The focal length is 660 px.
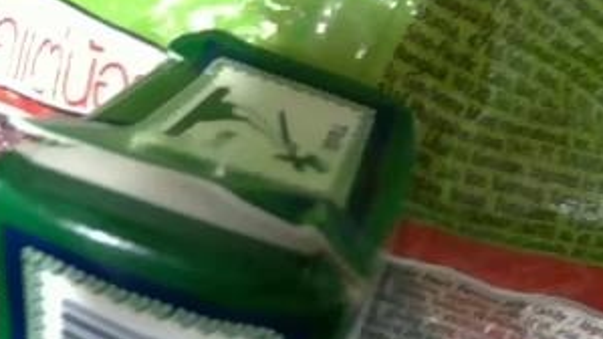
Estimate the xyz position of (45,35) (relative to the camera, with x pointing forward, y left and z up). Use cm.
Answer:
(8.1, 3.0, 1.6)

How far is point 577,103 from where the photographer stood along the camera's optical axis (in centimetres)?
7.4

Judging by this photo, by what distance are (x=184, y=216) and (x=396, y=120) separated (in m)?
0.033

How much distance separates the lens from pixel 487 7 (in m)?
0.070

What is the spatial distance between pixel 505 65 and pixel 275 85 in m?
0.026

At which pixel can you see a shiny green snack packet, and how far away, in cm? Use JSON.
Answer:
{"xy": [563, 81], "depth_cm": 7.3}

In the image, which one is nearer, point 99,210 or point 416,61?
point 99,210

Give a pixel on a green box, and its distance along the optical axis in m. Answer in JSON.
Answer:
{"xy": [190, 323], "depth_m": 0.047}

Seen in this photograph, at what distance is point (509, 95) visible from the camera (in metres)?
0.073

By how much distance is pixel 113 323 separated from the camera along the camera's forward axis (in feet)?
0.159

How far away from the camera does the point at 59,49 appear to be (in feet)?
0.265

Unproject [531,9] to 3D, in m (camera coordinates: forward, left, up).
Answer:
(0.070, -0.025, 0.018)

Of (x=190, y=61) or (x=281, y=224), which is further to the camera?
(x=190, y=61)

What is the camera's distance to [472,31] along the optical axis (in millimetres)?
71

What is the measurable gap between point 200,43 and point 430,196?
0.032 metres

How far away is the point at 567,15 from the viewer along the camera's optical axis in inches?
2.78

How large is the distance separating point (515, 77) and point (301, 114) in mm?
25

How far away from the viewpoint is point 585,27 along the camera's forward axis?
71mm

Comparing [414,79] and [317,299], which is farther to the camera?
[414,79]
